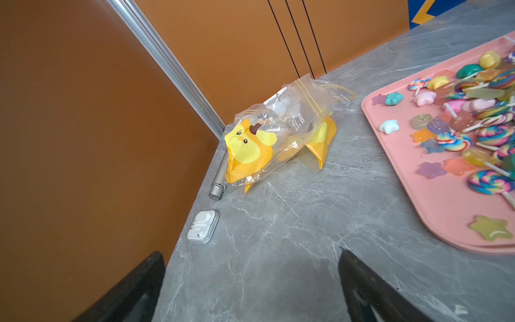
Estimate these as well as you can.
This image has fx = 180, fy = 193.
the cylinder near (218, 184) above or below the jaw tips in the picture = Above.
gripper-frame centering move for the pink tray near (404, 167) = Right by 18.7 centimetres, down by 2.1 centimetres.
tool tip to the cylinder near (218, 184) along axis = 26.1 centimetres.
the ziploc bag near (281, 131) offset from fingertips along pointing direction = 23.2 centimetres.
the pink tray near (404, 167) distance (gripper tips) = 22.9 centimetres.
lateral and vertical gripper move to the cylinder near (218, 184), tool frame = Left by 7.2 centimetres, down by 13.4 centimetres.
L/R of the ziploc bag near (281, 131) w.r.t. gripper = Right.
